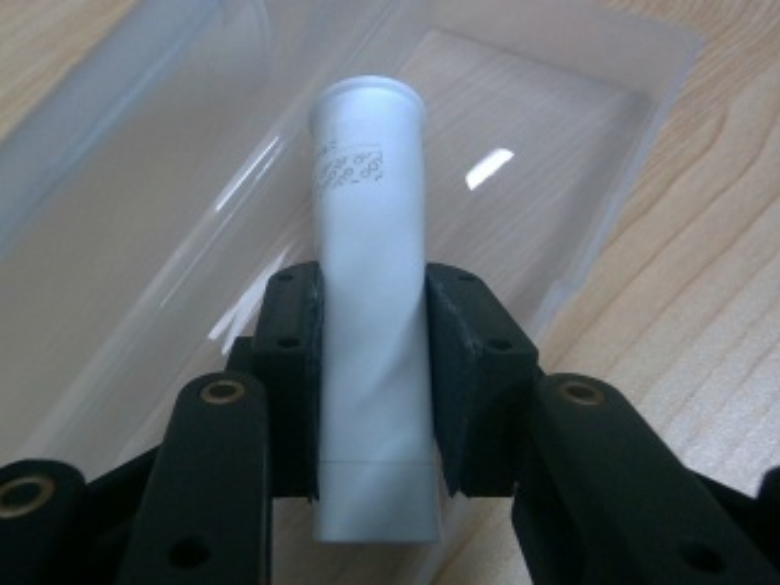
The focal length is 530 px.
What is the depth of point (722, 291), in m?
0.117
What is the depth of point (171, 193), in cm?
14.7
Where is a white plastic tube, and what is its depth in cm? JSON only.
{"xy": [376, 476], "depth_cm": 8.5}
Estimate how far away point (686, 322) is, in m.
0.115
